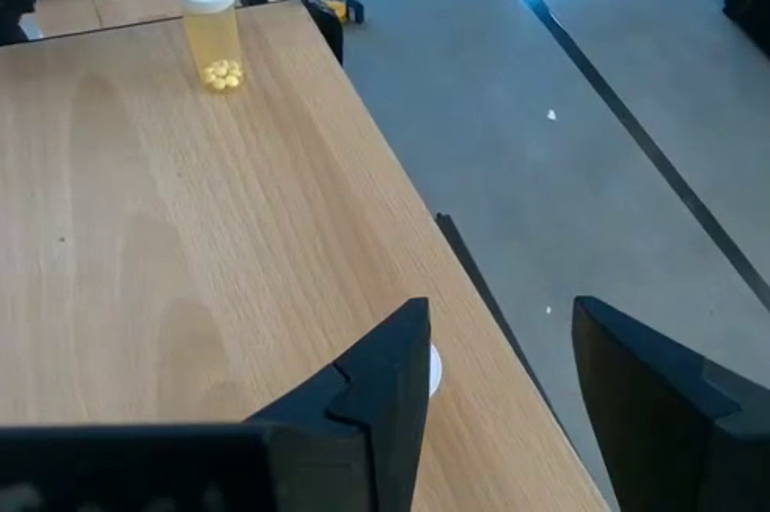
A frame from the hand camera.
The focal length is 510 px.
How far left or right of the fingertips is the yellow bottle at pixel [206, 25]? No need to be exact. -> That's 13 centimeters left.
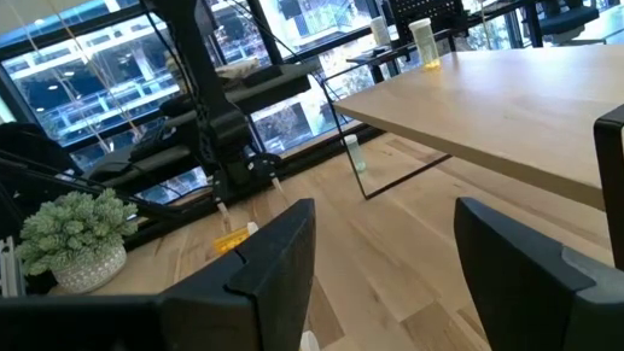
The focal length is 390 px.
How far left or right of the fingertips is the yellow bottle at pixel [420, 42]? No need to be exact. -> That's 7 centimeters right.
